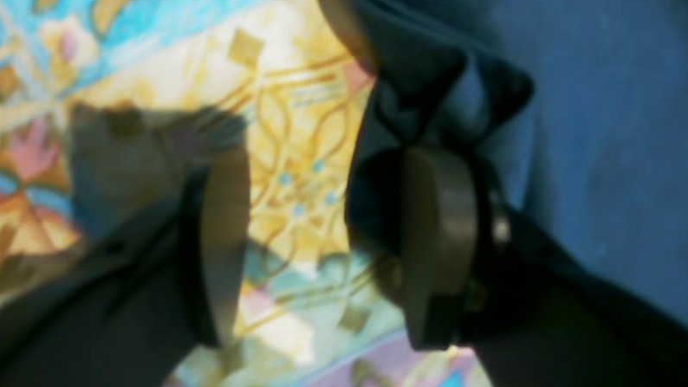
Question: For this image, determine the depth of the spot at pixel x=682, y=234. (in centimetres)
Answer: From the lens, the spot at pixel x=682, y=234 is about 12.5cm away.

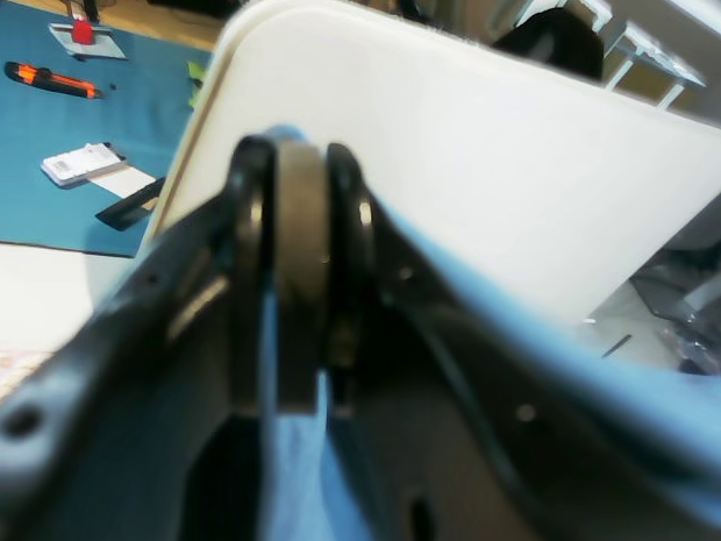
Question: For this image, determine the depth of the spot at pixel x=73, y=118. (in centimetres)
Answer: From the lens, the spot at pixel x=73, y=118 is about 98.4cm away.

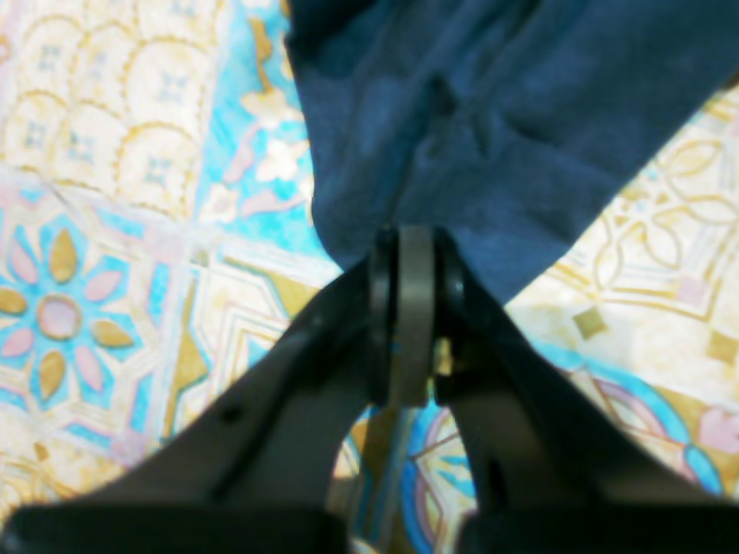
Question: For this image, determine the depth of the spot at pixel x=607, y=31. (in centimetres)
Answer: From the lens, the spot at pixel x=607, y=31 is about 10.6cm away.

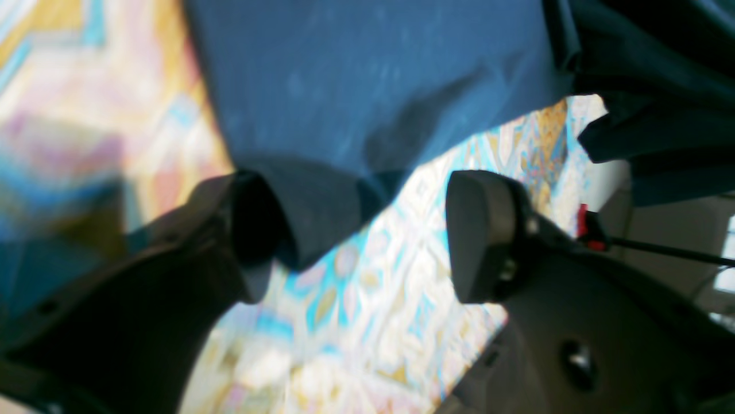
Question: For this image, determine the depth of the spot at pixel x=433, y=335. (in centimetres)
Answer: From the lens, the spot at pixel x=433, y=335 is about 21.7cm away.

